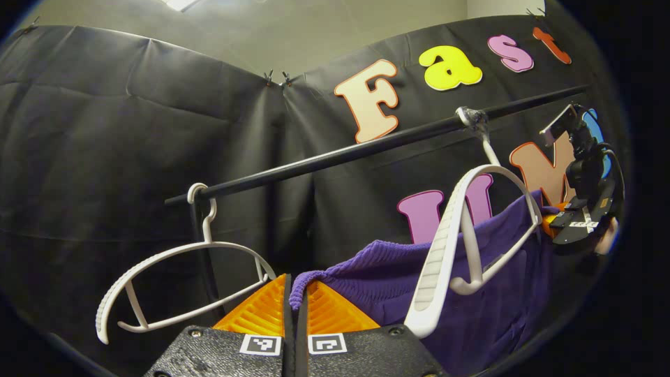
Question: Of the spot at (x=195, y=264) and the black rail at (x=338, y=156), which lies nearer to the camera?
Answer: black rail at (x=338, y=156)

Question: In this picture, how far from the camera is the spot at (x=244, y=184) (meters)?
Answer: 0.244

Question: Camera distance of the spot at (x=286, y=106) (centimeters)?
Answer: 92.3

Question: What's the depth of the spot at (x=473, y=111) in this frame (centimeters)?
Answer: 21.6

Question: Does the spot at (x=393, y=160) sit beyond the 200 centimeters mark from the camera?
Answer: No

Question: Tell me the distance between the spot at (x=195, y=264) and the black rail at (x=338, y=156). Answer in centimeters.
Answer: 43.1

